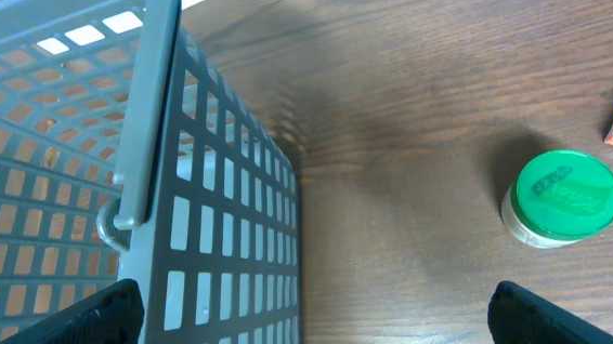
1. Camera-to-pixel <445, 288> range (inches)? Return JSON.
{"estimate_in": 13.1}
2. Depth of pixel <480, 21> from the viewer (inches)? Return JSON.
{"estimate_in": 15.6}
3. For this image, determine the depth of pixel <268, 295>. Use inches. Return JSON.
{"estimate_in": 10.4}
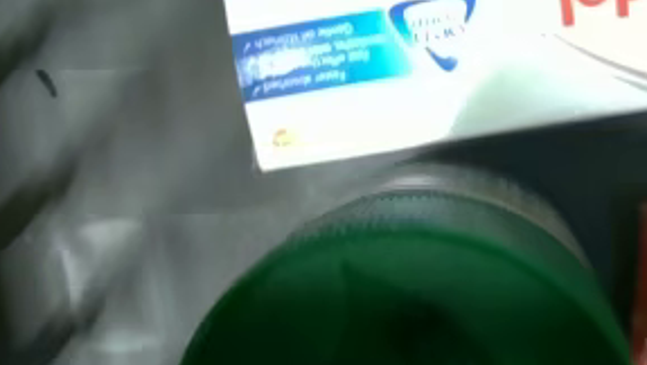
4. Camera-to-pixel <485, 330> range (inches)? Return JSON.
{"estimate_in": 3.4}
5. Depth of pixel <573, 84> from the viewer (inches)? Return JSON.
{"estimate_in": 5.6}
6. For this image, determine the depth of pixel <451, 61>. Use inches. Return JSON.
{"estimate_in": 5.7}
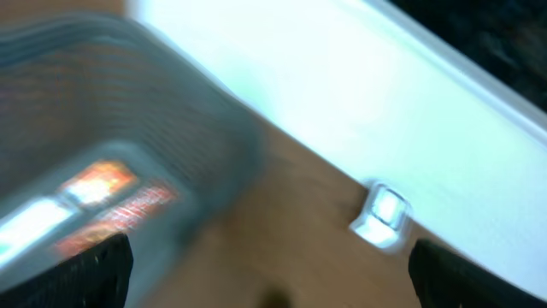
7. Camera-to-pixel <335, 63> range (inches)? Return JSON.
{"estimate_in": 22.3}
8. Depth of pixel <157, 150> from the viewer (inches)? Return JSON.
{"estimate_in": 19.6}
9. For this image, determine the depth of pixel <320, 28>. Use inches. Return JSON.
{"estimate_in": 21.0}
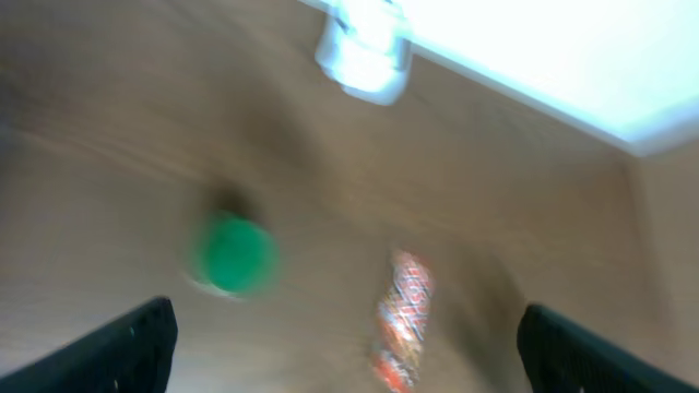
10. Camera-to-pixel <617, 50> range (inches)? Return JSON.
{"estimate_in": 23.6}
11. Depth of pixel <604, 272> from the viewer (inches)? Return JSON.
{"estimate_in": 27.8}
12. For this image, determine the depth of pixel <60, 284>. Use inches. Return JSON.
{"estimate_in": 13.2}
